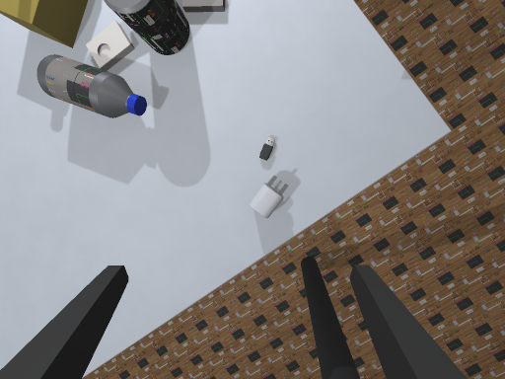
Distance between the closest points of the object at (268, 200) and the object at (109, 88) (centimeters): 22.2
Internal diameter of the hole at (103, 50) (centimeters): 2.4
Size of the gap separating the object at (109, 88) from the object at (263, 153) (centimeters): 19.9
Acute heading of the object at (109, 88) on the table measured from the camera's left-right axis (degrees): 20
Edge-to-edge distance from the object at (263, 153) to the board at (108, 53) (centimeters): 27.2
